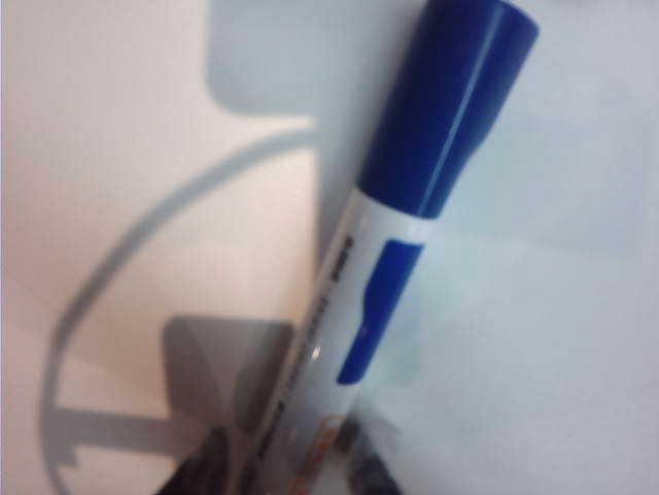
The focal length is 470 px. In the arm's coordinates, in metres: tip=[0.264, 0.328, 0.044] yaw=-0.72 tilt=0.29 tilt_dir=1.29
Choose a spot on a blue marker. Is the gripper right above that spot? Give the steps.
Blue marker: at (470, 46)
Where the gripper would land: (291, 428)
Offset right in the image: about 0.027 m
Offset up in the image: about 0.070 m
Image right, in the arm's axes = (cos(yaw), sin(yaw)) = (cos(-0.72), sin(-0.72)) = (0.752, -0.659)
Image up, in the arm's axes = (-sin(yaw), cos(yaw)) = (0.659, 0.752)
Move = offset right * image right + offset up * image up = 0.027 * (0.752, -0.659) + 0.070 * (0.659, 0.752) = (0.066, 0.035) m
Target = tip + move = (0.264, 0.328) + (0.066, 0.035) = (0.330, 0.363) m
Length of the move = sqrt(0.066^2 + 0.035^2) = 0.075 m
Lined up (within 0.02 m)? 0.075 >= 0.02, so no
